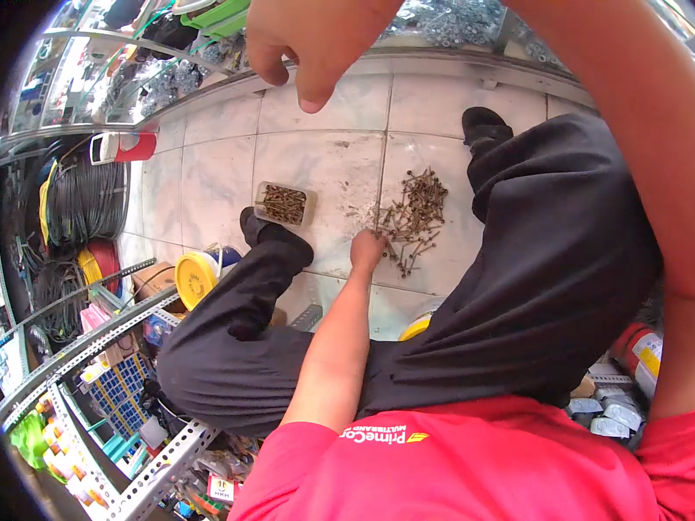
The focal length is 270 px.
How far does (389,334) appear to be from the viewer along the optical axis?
72.5cm

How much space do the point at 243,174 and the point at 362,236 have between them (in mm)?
454

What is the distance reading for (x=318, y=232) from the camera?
0.726 metres

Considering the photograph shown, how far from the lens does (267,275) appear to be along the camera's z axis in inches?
21.19

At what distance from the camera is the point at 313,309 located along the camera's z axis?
30.25 inches

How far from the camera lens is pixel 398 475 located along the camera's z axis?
153 millimetres

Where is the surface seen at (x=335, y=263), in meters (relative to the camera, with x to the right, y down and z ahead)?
(-0.033, 0.008, 0.744)

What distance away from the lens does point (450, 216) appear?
60.5 cm

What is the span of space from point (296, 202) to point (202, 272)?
34.7cm

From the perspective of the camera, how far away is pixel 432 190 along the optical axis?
0.599 metres

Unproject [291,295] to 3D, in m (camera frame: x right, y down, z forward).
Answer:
(-0.179, 0.112, 0.836)

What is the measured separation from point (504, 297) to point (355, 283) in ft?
1.095

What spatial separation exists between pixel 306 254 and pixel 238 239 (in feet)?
0.899

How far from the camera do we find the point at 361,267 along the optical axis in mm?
537

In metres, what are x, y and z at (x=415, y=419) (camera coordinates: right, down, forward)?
(0.059, 0.148, 0.208)

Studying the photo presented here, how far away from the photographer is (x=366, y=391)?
1.116 ft

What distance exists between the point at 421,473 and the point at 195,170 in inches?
41.71
